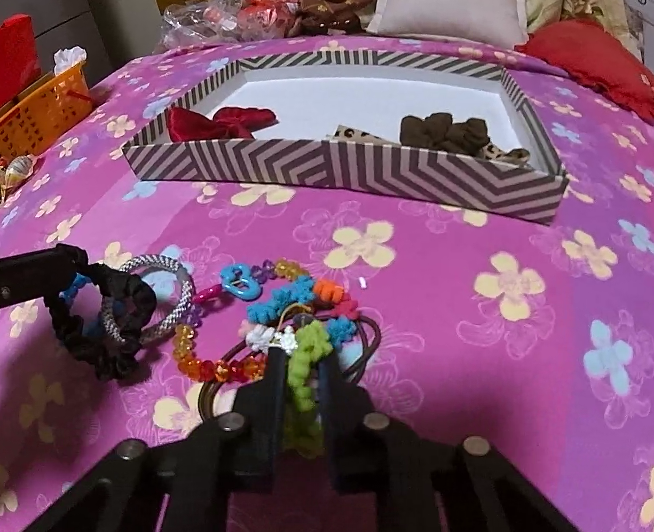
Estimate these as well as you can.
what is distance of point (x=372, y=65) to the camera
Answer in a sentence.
Measured from the camera, point (x=372, y=65) is 12.8 in away.
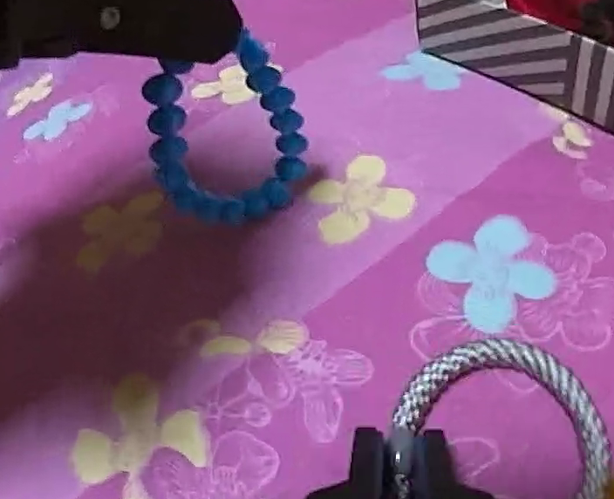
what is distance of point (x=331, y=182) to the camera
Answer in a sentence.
Measured from the camera, point (x=331, y=182) is 7.5 in away.
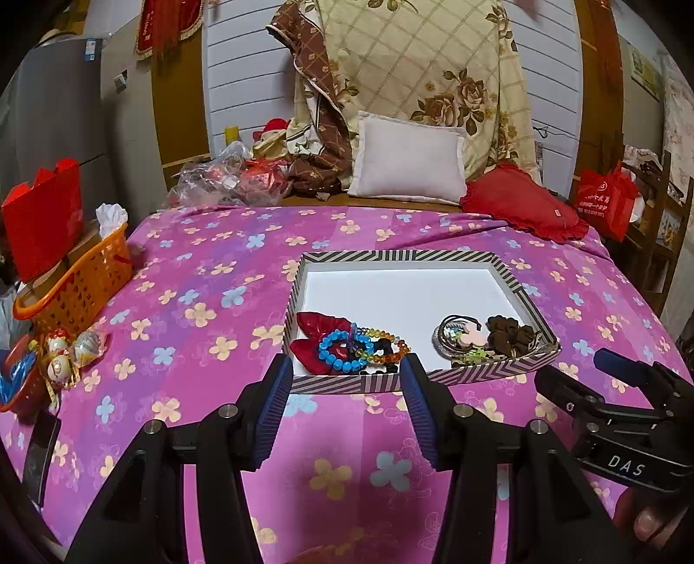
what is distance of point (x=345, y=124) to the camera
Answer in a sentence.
Measured from the camera, point (x=345, y=124) is 32.5 in away.
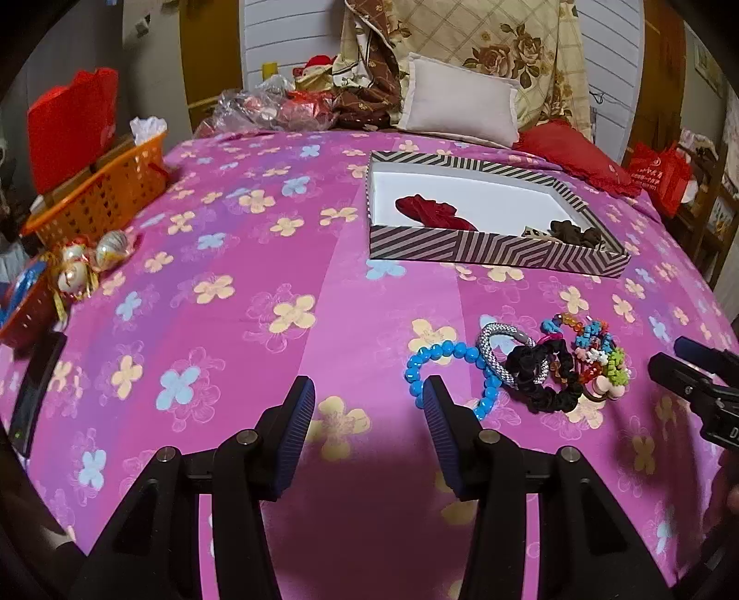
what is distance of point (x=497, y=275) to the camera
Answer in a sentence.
Measured from the camera, point (x=497, y=275) is 9.9 in away.
